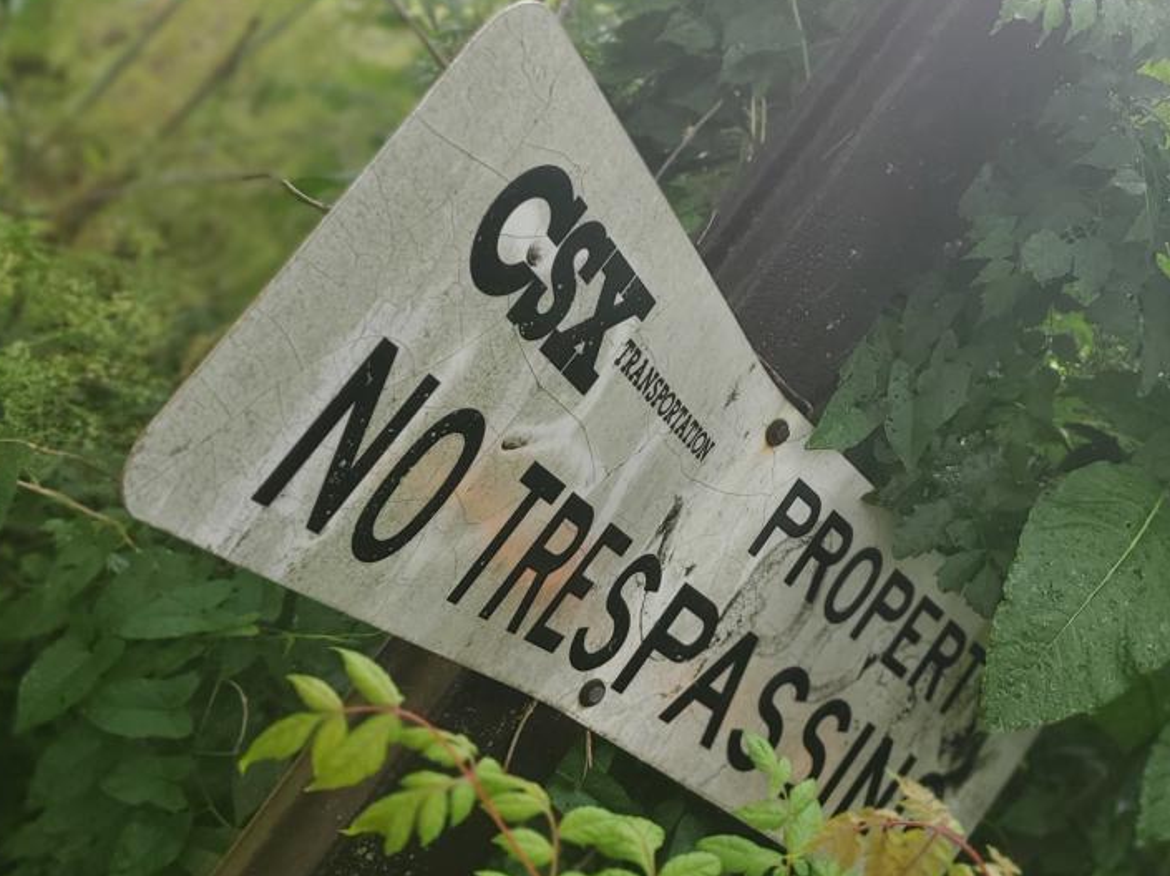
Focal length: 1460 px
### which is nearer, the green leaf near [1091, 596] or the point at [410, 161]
point at [410, 161]

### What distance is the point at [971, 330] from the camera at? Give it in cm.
65.1

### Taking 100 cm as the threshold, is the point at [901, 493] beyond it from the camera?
no

